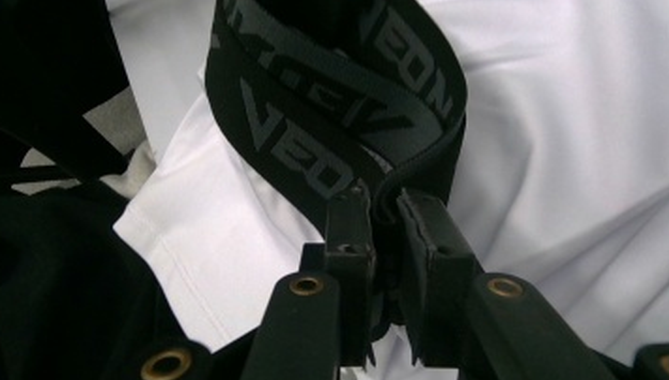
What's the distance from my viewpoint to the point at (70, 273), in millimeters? That's 262 millimeters.
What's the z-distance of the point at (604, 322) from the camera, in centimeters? Somewhere near 11.1 centimeters.
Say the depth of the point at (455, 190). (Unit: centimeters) Maybe 14.8 centimeters.
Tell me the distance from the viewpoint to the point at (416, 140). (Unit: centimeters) Depth: 13.5 centimeters.
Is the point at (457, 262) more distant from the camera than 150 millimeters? No.
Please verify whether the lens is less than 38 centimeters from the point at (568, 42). Yes.
